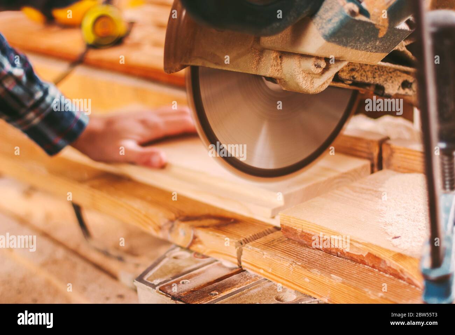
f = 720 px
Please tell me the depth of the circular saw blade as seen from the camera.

1084 mm

